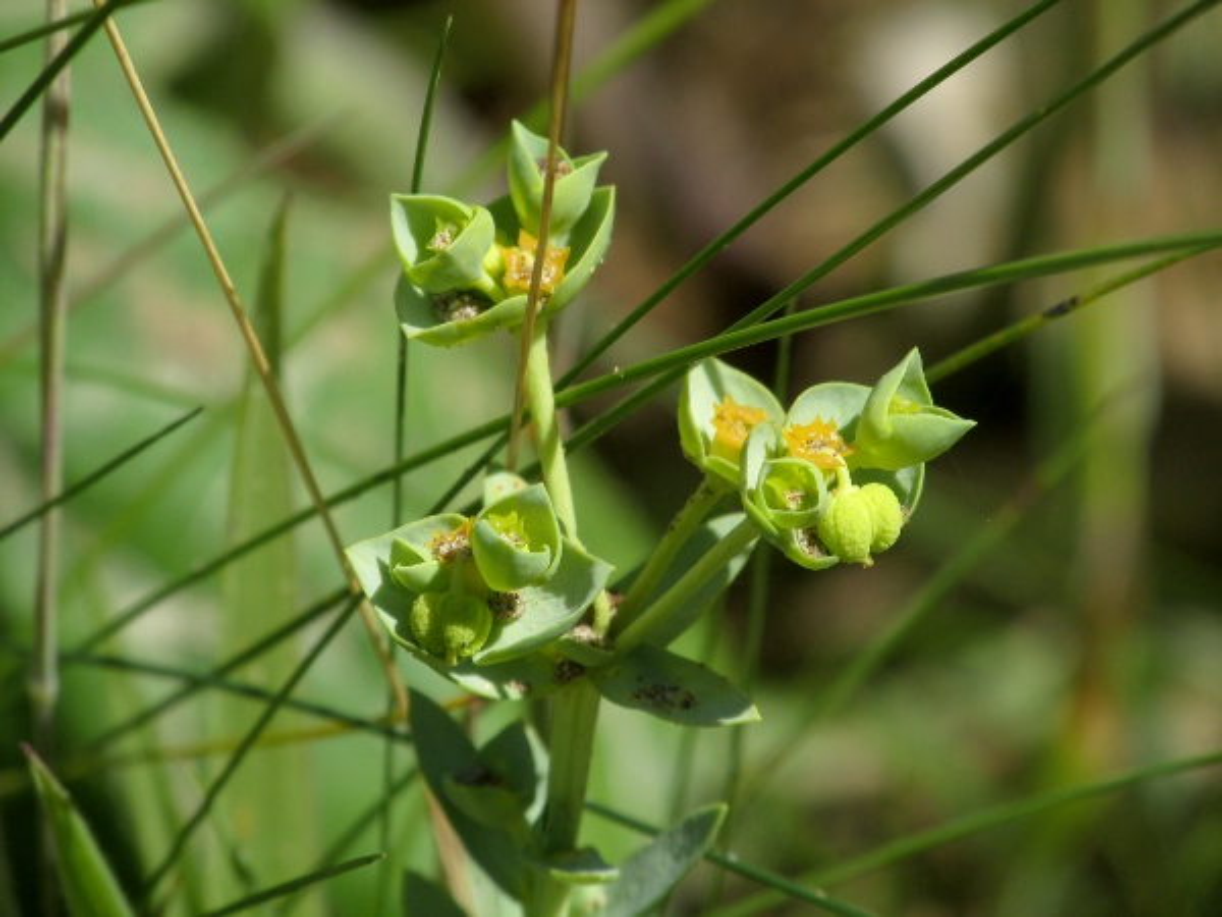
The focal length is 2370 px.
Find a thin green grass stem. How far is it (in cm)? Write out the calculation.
Location: (750, 642)
Edges: (713, 903), (791, 300)
Span in the image = sqrt((791 - 713)**2 + (903 - 300)**2) = 608 px
Real span ~ 3.1 cm
Distance from the camera = focal length * real span / span in the image = 2370 * 3.1 / 608 = 12.1 cm
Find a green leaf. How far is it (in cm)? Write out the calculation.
Location: (257, 612)
Edges: (263, 881), (282, 202)
Span in the image = sqrt((282 - 263)**2 + (881 - 202)**2) = 679 px
Real span ~ 3.6 cm
Distance from the camera = focal length * real span / span in the image = 2370 * 3.6 / 679 = 12.6 cm
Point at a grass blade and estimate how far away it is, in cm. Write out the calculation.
Location: (243, 752)
Edges: (145, 893), (353, 600)
Span in the image = sqrt((353 - 145)**2 + (893 - 600)**2) = 359 px
Real span ~ 1.7 cm
Distance from the camera = focal length * real span / span in the image = 2370 * 1.7 / 359 = 11.2 cm
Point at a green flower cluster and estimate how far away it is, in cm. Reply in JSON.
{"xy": [819, 457], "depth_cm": 9.3}
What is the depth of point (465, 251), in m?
0.093
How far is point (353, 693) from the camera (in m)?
0.171
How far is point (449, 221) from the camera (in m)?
0.097
